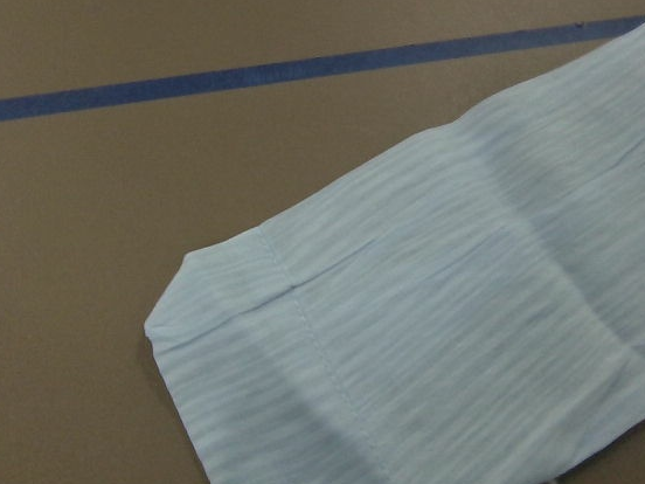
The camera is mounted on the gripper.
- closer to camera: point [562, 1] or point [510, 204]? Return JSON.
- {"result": "point [510, 204]"}
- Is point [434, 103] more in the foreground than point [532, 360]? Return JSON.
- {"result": false}
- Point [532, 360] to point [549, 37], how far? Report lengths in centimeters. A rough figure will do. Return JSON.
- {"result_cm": 14}
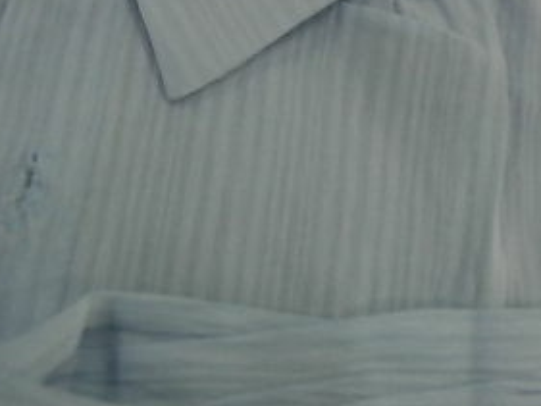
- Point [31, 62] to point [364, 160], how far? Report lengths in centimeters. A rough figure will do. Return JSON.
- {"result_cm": 8}
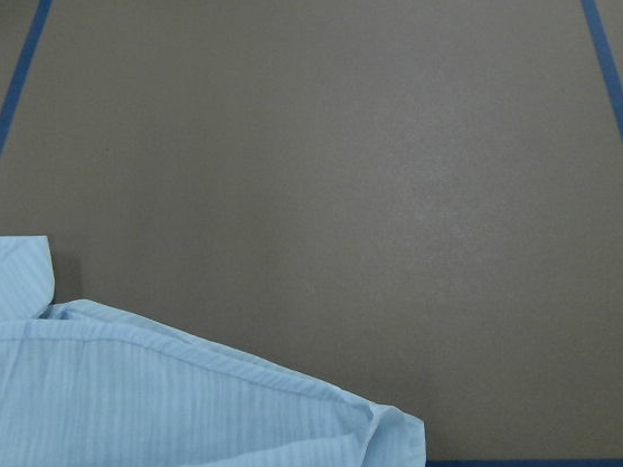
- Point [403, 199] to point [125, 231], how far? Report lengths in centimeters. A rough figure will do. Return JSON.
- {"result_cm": 16}
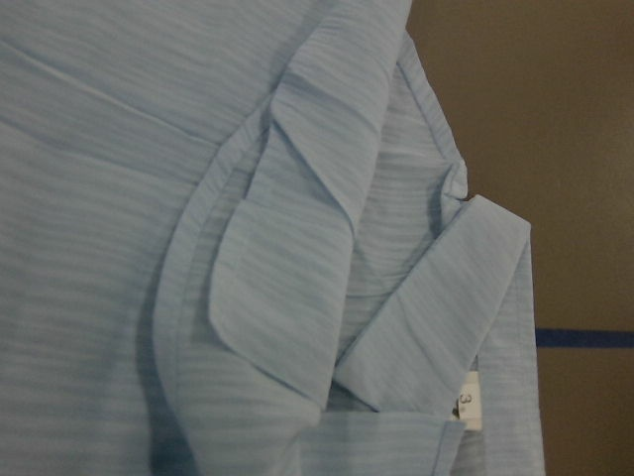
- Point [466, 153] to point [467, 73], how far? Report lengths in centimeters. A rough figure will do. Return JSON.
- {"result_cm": 5}
